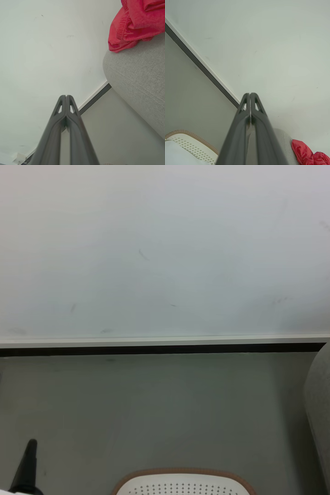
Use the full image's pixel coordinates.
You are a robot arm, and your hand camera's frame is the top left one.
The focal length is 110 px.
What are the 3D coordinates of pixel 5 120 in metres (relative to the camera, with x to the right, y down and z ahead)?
(-0.549, 0.269, 0.715)

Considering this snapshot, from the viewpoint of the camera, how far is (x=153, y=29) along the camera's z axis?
0.227 m

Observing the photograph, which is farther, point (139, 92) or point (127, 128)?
point (127, 128)

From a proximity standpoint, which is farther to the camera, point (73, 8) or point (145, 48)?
point (73, 8)

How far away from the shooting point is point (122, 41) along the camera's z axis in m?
0.305

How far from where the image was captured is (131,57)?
305 mm

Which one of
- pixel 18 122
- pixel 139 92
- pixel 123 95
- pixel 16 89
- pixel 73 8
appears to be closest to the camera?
pixel 139 92

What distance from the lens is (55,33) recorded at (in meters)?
0.579

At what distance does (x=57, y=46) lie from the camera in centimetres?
60.8

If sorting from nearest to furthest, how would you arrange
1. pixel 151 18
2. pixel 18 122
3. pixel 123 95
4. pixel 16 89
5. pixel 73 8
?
1. pixel 151 18
2. pixel 123 95
3. pixel 73 8
4. pixel 16 89
5. pixel 18 122

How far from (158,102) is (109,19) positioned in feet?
1.762

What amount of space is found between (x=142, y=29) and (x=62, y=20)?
43.7cm

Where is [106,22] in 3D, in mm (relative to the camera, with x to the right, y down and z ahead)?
(124, -308, 622)

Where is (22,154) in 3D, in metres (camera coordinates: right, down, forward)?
(-0.538, 0.645, 0.889)

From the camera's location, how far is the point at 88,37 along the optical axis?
63.0cm

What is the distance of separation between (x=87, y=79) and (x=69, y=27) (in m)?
0.314

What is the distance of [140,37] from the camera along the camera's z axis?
24.8 cm

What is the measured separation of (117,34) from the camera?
0.277 metres

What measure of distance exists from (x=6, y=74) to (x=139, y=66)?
64.8 cm

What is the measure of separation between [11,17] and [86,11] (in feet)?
1.177

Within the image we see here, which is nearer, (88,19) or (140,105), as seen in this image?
(140,105)

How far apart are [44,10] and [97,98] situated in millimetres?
609

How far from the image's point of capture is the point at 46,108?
0.757 metres
